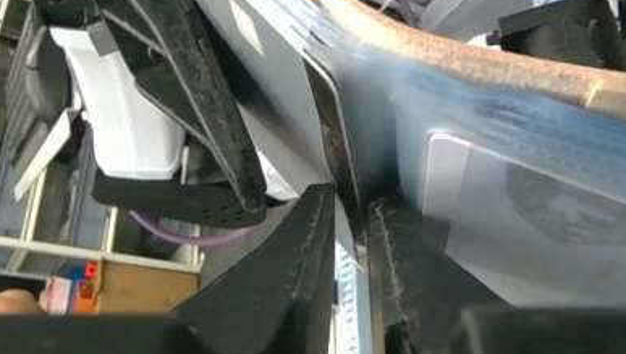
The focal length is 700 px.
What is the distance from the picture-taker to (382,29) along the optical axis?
0.110 m

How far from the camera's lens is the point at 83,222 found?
3805 millimetres

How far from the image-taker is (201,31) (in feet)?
0.489

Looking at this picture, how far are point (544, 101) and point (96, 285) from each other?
12.194 ft

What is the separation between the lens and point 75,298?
3698 mm

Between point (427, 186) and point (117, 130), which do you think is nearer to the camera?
point (427, 186)

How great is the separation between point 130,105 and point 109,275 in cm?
338.9

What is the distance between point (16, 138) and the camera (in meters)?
0.853

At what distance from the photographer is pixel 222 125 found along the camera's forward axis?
15.7 centimetres

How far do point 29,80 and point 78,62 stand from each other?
0.282m

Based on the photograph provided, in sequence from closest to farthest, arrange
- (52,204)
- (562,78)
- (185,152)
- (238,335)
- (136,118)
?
(238,335) < (562,78) < (136,118) < (185,152) < (52,204)

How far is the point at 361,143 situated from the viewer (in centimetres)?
12.9

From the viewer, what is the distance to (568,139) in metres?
0.108

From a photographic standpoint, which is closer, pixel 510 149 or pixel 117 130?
pixel 510 149

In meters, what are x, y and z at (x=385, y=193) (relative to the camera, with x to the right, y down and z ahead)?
(0.014, 0.003, 0.137)

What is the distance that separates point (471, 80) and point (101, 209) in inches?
153.94

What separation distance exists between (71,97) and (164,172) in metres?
0.179

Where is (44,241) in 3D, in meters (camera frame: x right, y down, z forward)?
(-1.366, 0.322, 3.722)

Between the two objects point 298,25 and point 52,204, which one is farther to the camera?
point 52,204

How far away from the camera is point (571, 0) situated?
40.5cm

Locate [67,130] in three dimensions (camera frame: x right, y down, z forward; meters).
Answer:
(-0.204, -0.040, 0.598)

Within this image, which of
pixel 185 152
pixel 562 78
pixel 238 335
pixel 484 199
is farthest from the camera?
pixel 185 152
